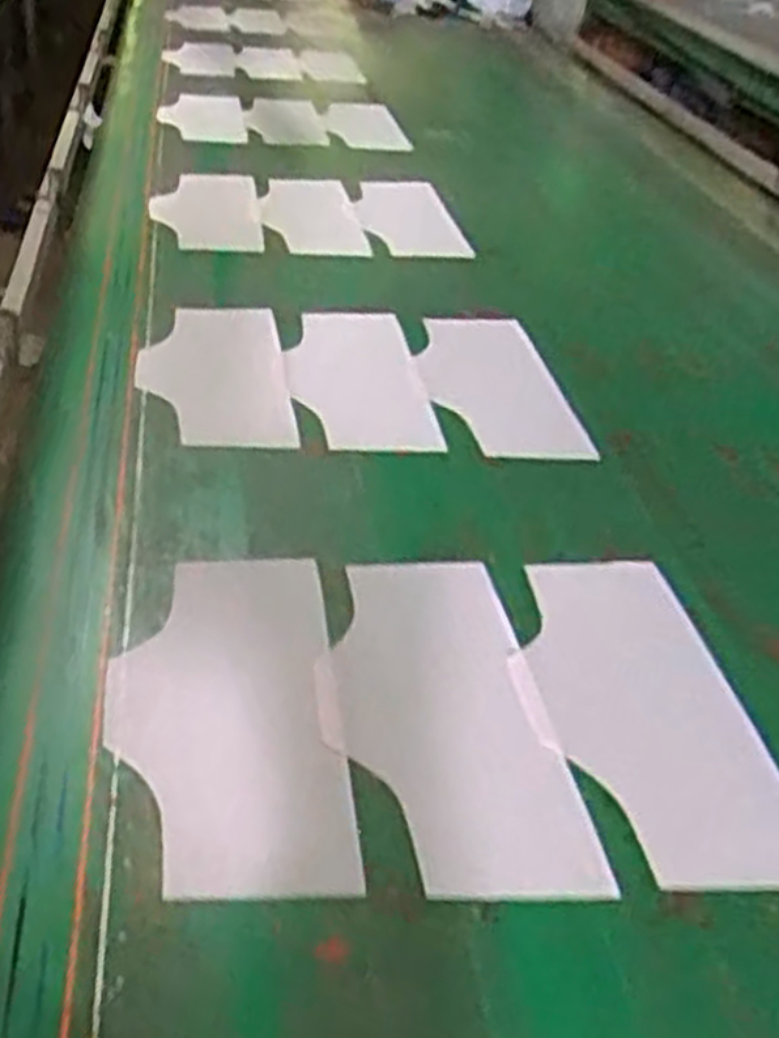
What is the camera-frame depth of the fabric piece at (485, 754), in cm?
75.3
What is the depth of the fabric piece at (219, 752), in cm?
74.6
